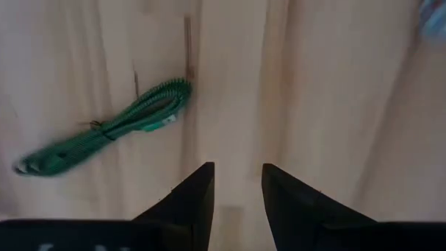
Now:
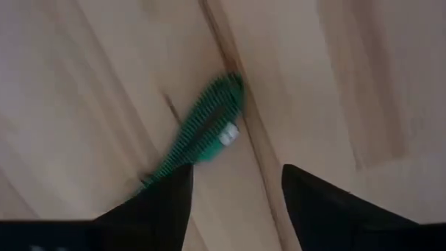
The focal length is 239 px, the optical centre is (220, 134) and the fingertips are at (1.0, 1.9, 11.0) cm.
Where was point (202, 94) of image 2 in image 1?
[162, 84]
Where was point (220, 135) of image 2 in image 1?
[163, 119]
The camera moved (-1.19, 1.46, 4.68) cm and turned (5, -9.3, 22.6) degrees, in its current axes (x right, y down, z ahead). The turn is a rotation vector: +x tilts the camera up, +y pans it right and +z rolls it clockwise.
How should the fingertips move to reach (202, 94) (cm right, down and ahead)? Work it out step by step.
Match in image 1: (162, 84)
Lens distortion: small
Corrected for the turn = (162, 84) rotated by (-5, 9.3, -22.6) degrees = (191, 124)
Disparity in y = 124 - 94 = 30 px
Pixels from centre = 124 - 134 = -10 px
Depth = (focal length * move down - pixels from centre * move ahead) / disparity = (239 * 1.46 - (-10) * 4.68) / 30 = (348.94 - (-46.8)) / 30 = 395.74 / 30 = 13.2 cm
Right of the camera = (x - centre x) * depth / focal length = (202 - 220) * 13.2 / 239 = -1.0 cm
Down from the camera = (y - centre y) * depth / focal length = (94 - 134) * 13.2 / 239 = -2.2 cm
Offset = (right, down, depth) - fingertips = (-1.0, -2.2, 13.2) - (1.0, 1.9, 11.0) = (-2.0, -4.1, 2.2) cm
Would closing now pinch that exact spot? no
